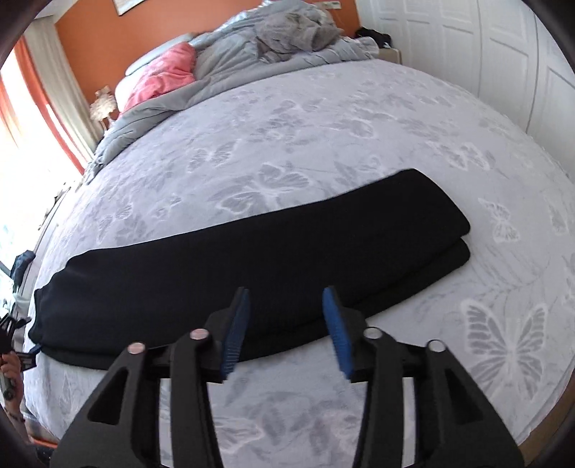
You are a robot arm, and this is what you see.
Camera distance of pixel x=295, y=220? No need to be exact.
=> 25 cm.
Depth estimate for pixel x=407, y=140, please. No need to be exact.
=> 31 cm.
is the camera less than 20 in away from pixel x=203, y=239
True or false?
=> True.
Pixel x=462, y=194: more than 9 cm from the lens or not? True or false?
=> True.
